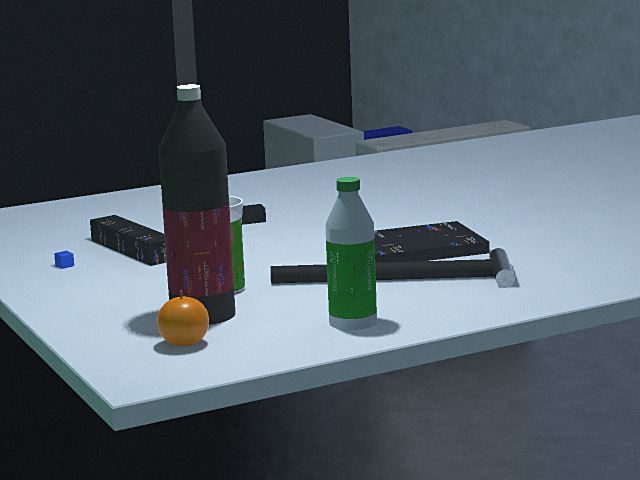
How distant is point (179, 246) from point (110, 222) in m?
0.454

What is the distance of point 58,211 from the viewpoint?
2.631 meters

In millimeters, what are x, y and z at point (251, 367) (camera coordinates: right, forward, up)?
(-83, 1828, -154)

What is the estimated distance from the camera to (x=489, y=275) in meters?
2.141

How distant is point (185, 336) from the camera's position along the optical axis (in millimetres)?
1887

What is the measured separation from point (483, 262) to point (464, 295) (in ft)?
0.287

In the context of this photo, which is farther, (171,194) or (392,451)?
(392,451)

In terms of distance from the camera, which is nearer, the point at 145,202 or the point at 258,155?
the point at 145,202

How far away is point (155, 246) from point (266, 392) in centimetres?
53.0

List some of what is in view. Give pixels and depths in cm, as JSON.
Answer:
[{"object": "block", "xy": [253, 214], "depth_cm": 249.2}, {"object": "box", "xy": [129, 239], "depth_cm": 231.5}]

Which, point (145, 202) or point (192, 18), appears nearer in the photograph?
point (145, 202)

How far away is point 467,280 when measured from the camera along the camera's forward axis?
213.8 cm

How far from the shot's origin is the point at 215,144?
6.385ft

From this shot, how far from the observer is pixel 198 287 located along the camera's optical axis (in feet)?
6.486

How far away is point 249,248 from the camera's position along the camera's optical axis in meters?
2.348

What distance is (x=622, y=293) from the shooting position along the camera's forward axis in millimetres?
2051

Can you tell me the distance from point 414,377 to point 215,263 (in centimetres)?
175.0

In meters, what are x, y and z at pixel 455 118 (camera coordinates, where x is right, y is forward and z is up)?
(0.520, 5.789, 0.466)
